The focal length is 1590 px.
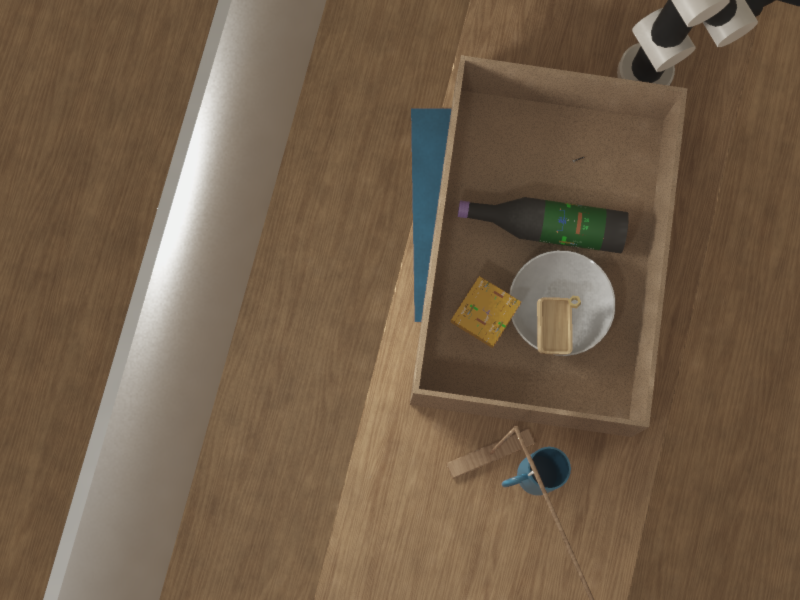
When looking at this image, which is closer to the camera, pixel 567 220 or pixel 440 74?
pixel 567 220

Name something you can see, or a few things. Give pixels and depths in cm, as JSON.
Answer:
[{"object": "bowl", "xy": [565, 283], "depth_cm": 287.2}, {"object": "box", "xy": [485, 312], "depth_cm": 278.6}]

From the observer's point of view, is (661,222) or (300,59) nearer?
(661,222)

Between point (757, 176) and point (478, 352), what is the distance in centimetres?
125.1

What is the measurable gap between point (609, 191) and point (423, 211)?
1.127ft

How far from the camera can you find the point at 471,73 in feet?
9.30

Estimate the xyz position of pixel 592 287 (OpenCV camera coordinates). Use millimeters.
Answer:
(346, -22, 2857)

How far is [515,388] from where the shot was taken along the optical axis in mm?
2840

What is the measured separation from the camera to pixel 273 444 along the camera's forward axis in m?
3.65

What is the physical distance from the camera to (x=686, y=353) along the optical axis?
3717 millimetres

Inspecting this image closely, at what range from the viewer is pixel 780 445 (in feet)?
12.09

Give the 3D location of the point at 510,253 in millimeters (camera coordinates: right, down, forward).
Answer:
(201, -84, 2884)

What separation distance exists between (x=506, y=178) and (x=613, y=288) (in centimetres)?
28.0

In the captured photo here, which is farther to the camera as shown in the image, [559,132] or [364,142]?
[364,142]

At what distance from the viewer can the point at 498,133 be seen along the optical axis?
2.92 meters

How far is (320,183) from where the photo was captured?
376.4 centimetres

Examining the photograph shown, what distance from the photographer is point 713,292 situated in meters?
3.75

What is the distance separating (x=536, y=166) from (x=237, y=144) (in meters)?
0.56
